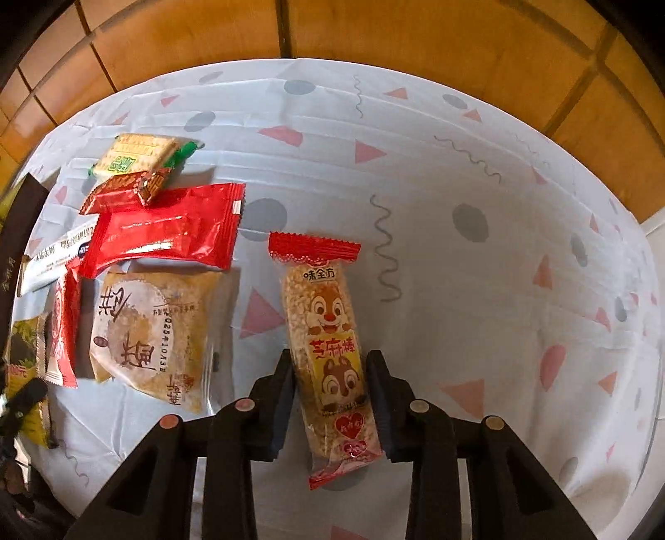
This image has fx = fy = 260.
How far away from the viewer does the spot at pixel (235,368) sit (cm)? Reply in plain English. About 12.1 centimeters from the camera.
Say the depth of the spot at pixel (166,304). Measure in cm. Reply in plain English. It's 10.9 centimeters away.
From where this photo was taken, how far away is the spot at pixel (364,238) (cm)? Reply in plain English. I'd say 14.5 centimeters.
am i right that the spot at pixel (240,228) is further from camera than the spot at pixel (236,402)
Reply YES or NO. YES
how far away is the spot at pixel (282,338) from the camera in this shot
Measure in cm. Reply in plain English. Close to 12.7 centimeters.
